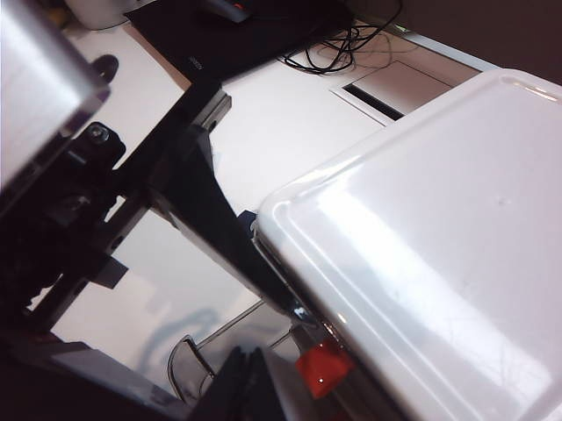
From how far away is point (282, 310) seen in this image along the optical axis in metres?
0.152

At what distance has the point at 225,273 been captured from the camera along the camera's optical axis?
349 millimetres

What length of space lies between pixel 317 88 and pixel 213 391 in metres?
0.491

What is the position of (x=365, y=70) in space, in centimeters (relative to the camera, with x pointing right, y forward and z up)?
(10.7, 53.8, 18.6)

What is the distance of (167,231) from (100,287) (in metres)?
0.076

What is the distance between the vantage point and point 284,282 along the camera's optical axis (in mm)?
167

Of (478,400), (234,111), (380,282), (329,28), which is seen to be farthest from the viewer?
(329,28)

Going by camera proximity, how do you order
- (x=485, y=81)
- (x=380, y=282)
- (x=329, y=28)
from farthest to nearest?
(x=329, y=28) > (x=485, y=81) > (x=380, y=282)

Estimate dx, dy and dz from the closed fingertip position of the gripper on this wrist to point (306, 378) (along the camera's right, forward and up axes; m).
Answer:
(0.017, 0.058, -0.028)

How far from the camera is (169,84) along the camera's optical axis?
595mm

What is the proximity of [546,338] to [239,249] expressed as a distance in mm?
102

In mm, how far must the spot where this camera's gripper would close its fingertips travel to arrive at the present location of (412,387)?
54

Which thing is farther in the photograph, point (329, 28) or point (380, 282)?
point (329, 28)

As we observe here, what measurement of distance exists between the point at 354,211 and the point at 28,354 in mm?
122

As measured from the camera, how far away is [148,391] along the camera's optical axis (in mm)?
134

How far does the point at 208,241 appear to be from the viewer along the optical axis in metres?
0.142

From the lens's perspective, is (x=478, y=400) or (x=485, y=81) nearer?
(x=478, y=400)

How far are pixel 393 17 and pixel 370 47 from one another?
48 millimetres

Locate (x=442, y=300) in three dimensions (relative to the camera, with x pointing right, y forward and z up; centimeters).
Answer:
(5.3, 13.6, -3.1)

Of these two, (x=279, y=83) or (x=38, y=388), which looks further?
(x=279, y=83)

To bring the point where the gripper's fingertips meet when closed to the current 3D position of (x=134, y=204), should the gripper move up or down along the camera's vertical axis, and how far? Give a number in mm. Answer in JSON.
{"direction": "up", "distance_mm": 39}

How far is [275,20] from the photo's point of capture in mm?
631

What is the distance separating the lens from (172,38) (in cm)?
64.6

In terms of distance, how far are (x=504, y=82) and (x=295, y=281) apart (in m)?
0.157

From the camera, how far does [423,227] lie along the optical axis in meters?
0.157

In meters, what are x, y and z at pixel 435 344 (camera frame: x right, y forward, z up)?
(0.047, 0.126, -0.042)

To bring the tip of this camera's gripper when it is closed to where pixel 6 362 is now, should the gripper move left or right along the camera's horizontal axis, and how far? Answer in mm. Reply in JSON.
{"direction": "left", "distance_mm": 68}
